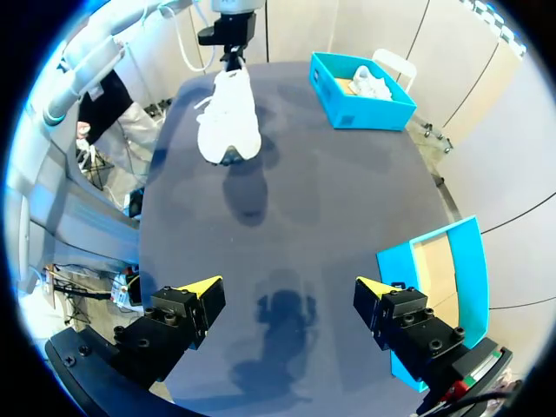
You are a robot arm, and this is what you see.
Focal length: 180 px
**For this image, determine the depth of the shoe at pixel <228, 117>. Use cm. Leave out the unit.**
23.6

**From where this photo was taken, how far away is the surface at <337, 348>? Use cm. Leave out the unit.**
33.3

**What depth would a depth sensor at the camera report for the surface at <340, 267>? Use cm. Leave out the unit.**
40.2

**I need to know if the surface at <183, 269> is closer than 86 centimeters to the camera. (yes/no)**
yes

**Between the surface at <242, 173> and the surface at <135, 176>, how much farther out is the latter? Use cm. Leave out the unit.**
49.7

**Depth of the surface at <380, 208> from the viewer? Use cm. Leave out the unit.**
45.6

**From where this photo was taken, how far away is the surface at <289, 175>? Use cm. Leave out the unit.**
48.0

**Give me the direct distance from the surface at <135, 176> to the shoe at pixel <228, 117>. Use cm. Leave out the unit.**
128.7

